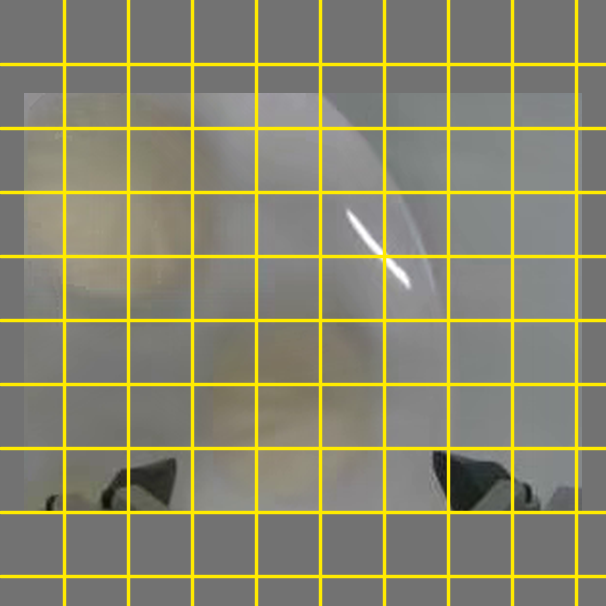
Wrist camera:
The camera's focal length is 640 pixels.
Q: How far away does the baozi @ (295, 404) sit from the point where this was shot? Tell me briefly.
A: I'd say 29.6 centimeters.
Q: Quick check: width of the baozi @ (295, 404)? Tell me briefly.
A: I'd put it at 7.7 centimeters.
